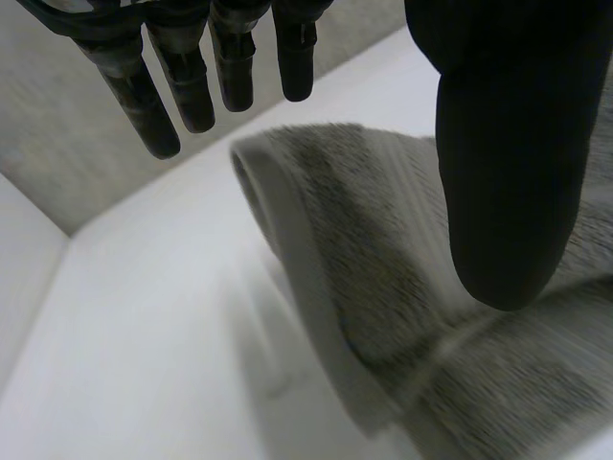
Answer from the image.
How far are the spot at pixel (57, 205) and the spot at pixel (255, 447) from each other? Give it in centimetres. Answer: 63.7 cm
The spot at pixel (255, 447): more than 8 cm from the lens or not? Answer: yep
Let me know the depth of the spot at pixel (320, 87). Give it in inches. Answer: 26.7 in
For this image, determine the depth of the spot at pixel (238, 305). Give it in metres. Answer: 0.288 m
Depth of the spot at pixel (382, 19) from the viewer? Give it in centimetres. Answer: 71.5 cm
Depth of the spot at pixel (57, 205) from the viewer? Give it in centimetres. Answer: 65.2 cm
